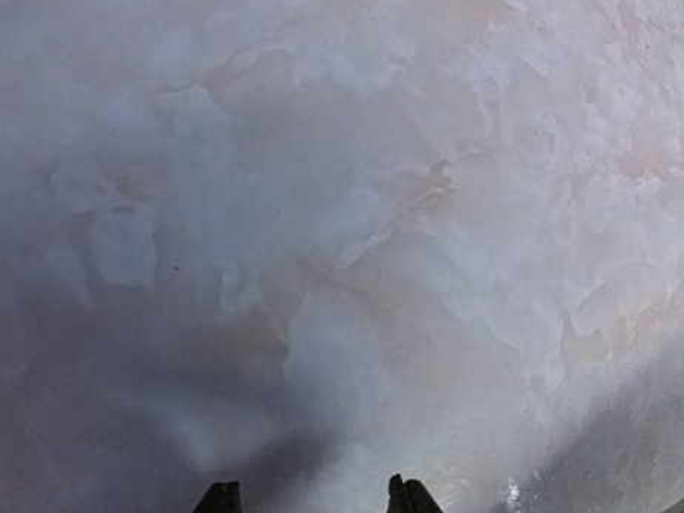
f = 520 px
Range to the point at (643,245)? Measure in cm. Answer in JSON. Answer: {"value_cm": 15.5}
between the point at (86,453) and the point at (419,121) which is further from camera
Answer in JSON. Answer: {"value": "point at (419,121)"}
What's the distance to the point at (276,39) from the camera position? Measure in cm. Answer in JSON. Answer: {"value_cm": 11.3}
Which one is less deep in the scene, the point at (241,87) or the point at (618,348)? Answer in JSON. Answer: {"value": "point at (241,87)"}
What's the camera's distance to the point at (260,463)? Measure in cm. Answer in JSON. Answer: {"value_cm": 10.5}
